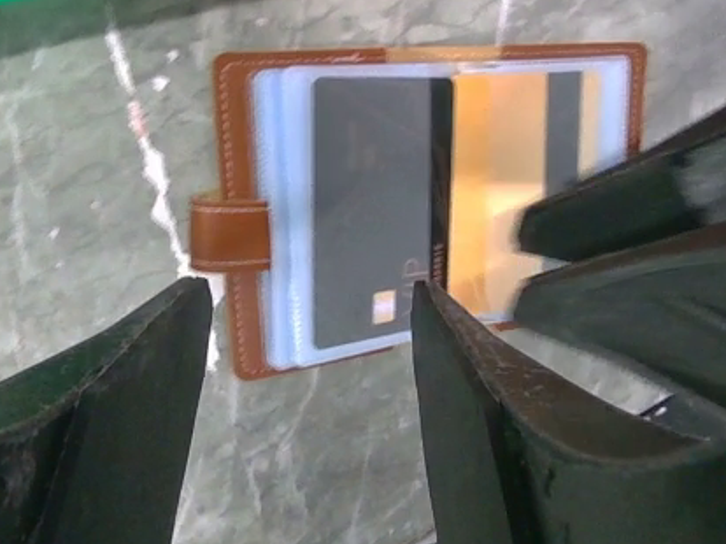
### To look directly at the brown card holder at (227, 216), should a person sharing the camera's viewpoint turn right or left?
left

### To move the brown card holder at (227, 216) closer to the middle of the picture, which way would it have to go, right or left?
right

